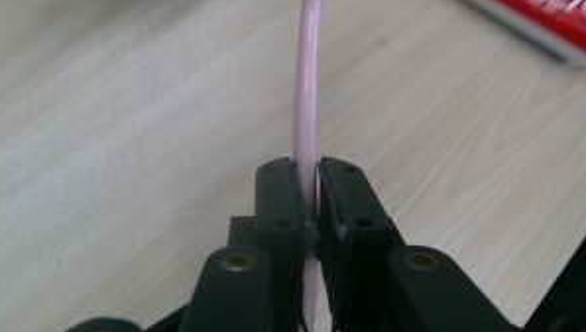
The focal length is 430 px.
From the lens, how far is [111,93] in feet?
0.536

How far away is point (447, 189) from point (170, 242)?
0.437 ft

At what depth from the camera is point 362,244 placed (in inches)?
3.00

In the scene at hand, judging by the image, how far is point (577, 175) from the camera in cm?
24.6

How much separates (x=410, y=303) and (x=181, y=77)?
14.0 centimetres

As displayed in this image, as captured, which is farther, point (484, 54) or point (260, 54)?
point (484, 54)

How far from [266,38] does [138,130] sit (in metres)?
0.071

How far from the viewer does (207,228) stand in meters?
0.167

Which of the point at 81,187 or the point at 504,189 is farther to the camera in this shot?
the point at 504,189

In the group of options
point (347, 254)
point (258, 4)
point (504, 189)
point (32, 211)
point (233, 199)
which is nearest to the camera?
point (347, 254)

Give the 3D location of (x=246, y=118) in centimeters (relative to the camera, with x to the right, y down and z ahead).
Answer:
(-2.0, -2.0, 18.2)

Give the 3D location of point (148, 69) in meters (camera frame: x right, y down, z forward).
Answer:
(-0.059, -0.039, 0.171)

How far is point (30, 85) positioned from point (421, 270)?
0.152 metres

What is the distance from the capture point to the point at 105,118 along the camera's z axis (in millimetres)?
161

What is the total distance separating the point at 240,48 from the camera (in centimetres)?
18.7

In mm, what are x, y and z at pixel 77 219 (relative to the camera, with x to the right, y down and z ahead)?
(-79, 19, 151)

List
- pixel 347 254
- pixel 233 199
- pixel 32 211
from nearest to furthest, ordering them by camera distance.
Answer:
pixel 347 254, pixel 32 211, pixel 233 199

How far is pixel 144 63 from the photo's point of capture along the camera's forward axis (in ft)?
0.559

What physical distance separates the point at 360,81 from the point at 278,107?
0.045 metres

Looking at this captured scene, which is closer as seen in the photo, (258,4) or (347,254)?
(347,254)

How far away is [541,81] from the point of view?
0.252m

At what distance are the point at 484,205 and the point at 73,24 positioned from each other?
0.204 m

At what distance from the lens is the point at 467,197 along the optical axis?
215 mm
